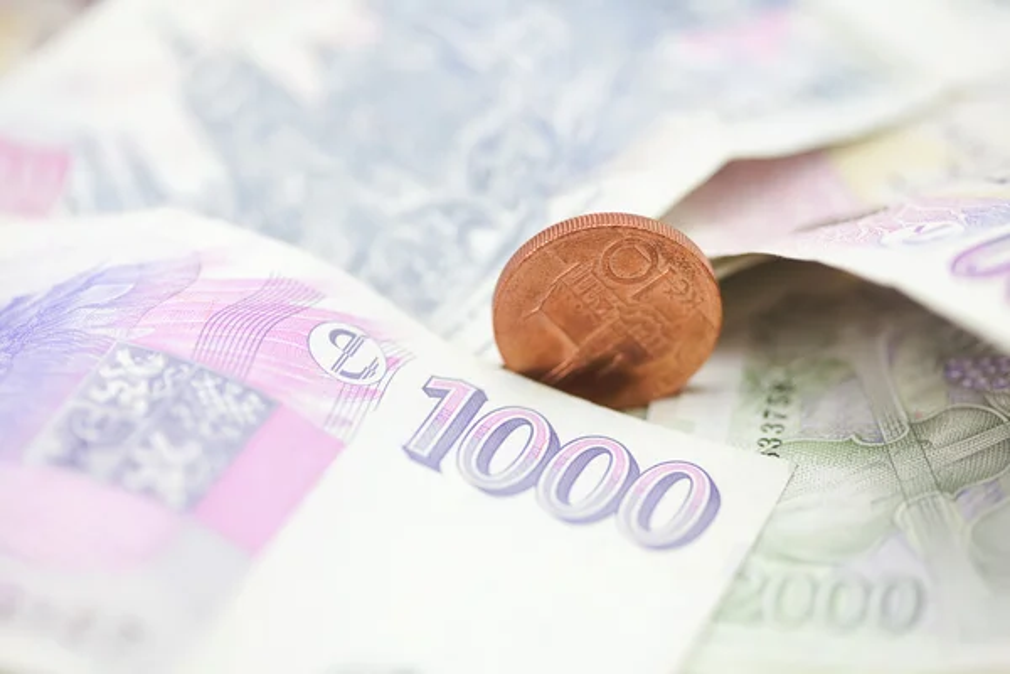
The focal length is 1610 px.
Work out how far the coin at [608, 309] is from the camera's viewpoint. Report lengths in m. 0.174 m from the camera.
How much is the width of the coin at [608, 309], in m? 0.025 m, roughly.
